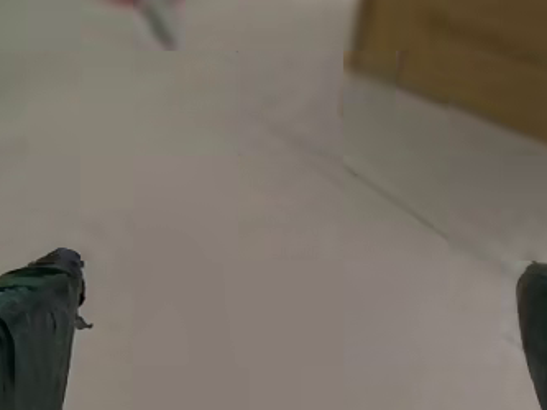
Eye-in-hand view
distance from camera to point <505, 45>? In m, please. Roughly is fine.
Depth: 0.36 m.
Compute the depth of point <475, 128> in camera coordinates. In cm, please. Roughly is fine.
About 39 cm.
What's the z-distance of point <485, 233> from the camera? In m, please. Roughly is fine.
The depth is 0.31 m.
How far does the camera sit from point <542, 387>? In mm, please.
Its depth is about 95 mm.
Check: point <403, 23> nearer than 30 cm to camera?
no
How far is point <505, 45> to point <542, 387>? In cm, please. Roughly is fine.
Approximately 30 cm.
